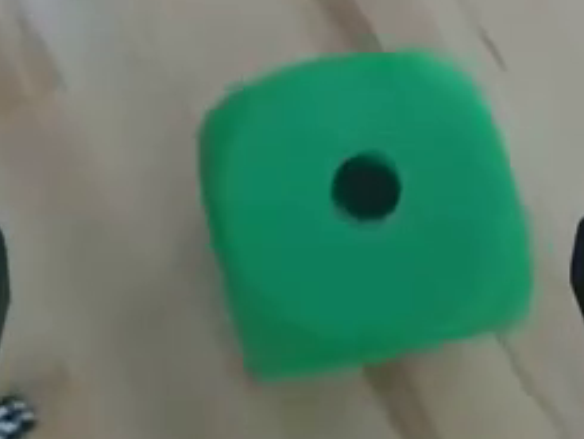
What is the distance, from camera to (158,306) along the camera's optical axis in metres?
0.27

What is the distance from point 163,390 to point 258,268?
0.09 metres

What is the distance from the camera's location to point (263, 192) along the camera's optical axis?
0.20 meters

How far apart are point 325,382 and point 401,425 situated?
2.8 cm

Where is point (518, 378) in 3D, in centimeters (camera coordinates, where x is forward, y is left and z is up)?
(26.4, -7.2, -5.0)

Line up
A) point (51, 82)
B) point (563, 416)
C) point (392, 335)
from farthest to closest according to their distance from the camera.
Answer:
point (51, 82), point (563, 416), point (392, 335)

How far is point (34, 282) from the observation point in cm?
27.6

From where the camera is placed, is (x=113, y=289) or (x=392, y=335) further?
(x=113, y=289)

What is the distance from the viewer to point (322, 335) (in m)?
0.19

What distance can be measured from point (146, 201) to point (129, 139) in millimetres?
25

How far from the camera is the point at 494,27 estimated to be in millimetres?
288

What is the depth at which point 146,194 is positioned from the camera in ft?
0.92

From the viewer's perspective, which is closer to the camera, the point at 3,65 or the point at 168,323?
the point at 168,323

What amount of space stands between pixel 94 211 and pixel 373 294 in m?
0.13

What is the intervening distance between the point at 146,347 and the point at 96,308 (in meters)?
0.02

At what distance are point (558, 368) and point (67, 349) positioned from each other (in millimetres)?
164

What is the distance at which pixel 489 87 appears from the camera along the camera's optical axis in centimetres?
28.3

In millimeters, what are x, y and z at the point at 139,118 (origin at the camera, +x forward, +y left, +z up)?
(286, 57, 38)

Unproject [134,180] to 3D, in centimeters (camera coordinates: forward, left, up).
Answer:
(28.2, 5.8, 1.5)

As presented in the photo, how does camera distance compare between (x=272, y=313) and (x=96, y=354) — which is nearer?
(x=272, y=313)

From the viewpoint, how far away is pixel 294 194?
19.5 cm

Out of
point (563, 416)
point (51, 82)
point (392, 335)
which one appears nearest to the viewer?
point (392, 335)

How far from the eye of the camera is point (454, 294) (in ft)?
0.63
